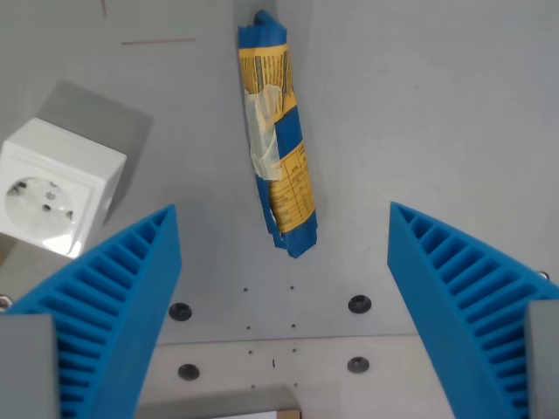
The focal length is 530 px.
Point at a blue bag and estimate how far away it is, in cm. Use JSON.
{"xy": [278, 140], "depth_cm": 32.2}
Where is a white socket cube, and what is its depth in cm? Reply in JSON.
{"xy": [54, 183], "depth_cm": 31.7}
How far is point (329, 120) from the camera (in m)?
0.348
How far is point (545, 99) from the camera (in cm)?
34.4
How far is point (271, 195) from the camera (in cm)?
33.5
